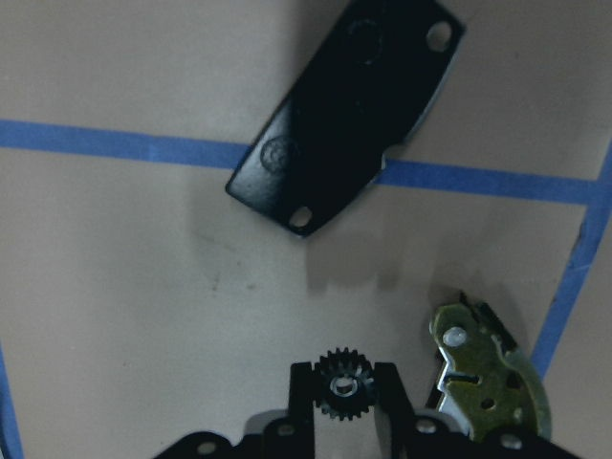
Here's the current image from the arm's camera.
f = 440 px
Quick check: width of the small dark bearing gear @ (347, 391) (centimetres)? Roughly 1.7 centimetres.
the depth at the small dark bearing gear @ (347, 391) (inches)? Roughly 5.5 inches.
